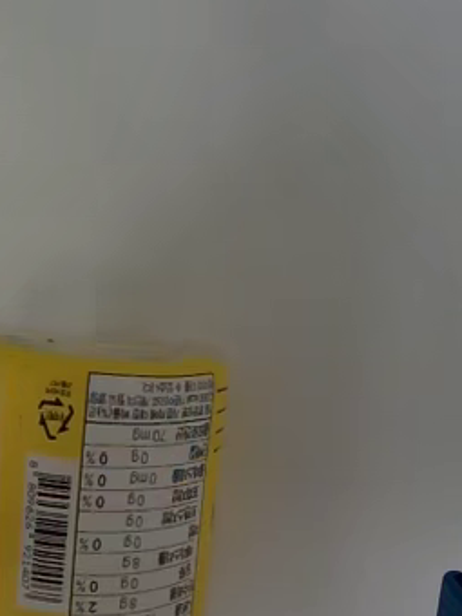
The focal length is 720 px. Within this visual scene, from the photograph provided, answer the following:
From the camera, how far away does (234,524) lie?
196 millimetres

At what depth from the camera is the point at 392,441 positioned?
0.188 meters

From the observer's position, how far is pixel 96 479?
140 millimetres

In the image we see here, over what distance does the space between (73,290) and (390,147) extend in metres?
0.095

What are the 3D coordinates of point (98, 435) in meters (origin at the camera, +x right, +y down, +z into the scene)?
(-0.027, 0.026, 0.140)

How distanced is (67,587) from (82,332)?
0.086 m

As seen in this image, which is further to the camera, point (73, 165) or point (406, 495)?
point (73, 165)

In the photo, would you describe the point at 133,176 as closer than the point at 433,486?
No

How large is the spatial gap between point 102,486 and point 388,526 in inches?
3.36

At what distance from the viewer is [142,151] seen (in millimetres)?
206

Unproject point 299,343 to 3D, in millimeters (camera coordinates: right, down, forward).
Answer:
(18, 10, 194)

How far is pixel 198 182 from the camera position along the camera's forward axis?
0.663 feet

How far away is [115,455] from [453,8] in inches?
5.43

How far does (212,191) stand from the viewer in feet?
0.660

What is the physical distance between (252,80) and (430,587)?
14.3 centimetres

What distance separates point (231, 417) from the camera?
0.648 ft

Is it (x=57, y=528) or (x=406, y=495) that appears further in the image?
(x=406, y=495)

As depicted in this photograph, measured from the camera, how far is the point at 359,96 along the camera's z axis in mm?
194

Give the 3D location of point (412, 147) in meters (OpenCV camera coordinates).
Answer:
(0.045, -0.040, 0.190)

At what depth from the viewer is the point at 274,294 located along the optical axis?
0.196m

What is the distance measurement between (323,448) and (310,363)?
2.3 centimetres

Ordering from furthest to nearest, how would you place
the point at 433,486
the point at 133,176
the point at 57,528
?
1. the point at 133,176
2. the point at 433,486
3. the point at 57,528

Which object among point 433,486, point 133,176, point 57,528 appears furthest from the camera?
point 133,176
